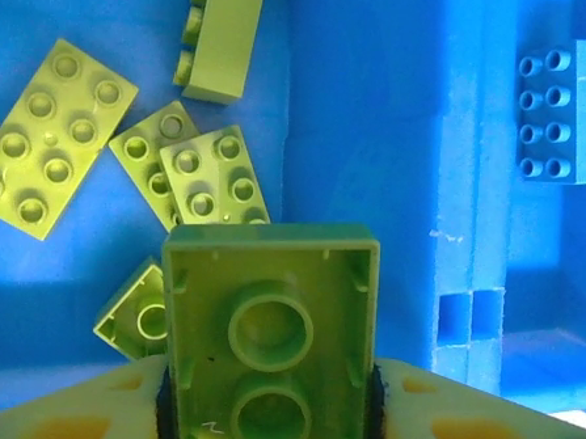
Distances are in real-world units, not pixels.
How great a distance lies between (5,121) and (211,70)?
2.81 inches

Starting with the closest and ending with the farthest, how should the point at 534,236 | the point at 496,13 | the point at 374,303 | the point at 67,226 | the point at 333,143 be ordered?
the point at 374,303, the point at 496,13, the point at 333,143, the point at 67,226, the point at 534,236

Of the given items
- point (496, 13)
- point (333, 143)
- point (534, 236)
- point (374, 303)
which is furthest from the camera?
point (534, 236)

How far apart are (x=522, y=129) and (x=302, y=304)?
0.663 feet

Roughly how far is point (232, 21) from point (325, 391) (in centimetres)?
13.4

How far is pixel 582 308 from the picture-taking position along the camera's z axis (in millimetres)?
259

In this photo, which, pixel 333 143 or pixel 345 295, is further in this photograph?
pixel 333 143

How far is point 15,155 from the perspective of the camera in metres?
0.17

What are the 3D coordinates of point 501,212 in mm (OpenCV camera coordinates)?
(49, -2, 123)

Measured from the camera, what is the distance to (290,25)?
0.672 feet

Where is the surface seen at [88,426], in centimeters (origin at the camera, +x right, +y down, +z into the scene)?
(-2.8, 2.8, 6.9)

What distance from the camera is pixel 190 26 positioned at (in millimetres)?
177

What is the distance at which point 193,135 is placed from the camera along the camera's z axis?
7.33 inches

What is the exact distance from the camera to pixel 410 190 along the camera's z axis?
125mm

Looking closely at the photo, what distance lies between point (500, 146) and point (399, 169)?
24mm

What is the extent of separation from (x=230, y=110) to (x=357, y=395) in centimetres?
14.2

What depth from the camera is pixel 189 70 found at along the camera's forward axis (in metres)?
0.18

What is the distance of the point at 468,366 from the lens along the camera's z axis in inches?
4.87

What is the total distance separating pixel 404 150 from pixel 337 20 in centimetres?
6.0

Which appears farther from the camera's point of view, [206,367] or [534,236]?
[534,236]

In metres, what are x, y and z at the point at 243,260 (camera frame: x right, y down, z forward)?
(-0.008, 0.006, 0.079)

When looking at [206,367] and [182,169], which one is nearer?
[206,367]

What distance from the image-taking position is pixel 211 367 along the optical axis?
0.08m
